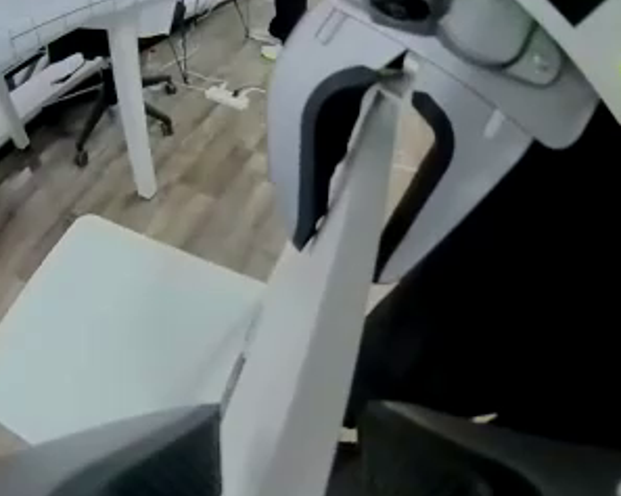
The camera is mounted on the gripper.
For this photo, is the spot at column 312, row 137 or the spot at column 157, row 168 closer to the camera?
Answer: Of the spot at column 157, row 168 and the spot at column 312, row 137, the one nearer the lens is the spot at column 312, row 137.
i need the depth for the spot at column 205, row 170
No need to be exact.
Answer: The spot at column 205, row 170 has a depth from the camera of 1229 millimetres.
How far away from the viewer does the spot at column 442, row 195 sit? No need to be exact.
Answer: The distance from the camera to the spot at column 442, row 195 is 119 millimetres.
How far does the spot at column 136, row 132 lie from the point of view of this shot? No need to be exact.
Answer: The spot at column 136, row 132 sits 855 millimetres from the camera.
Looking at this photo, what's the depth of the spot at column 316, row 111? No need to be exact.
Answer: The distance from the camera to the spot at column 316, row 111 is 118 millimetres.
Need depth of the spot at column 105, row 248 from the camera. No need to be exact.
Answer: The distance from the camera to the spot at column 105, row 248 is 486 millimetres.
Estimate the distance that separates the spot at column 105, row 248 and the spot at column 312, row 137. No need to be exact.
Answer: The distance separating the spot at column 105, row 248 and the spot at column 312, row 137 is roughly 509 millimetres.
